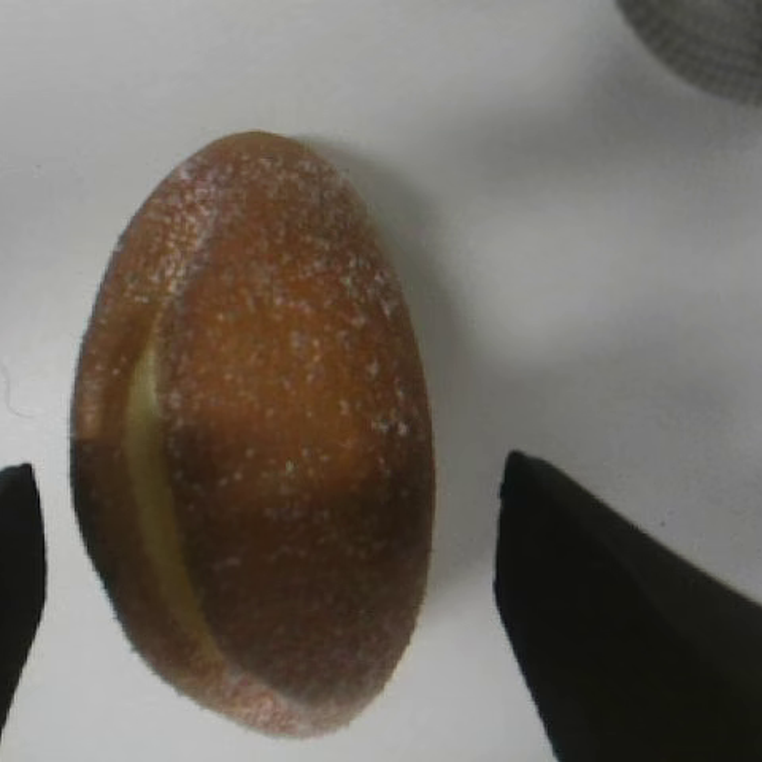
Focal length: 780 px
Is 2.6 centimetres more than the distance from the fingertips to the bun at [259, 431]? yep
